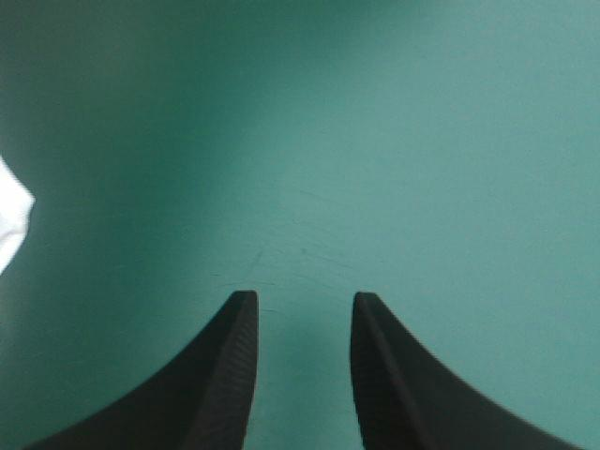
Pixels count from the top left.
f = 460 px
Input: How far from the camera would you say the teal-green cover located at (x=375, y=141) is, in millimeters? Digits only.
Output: 402
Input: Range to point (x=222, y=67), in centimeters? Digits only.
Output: 42.0
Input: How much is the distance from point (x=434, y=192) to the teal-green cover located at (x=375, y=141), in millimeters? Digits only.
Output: 67
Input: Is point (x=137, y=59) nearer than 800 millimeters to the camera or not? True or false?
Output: True
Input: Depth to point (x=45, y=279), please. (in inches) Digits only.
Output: 14.7
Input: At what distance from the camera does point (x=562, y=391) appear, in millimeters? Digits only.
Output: 351
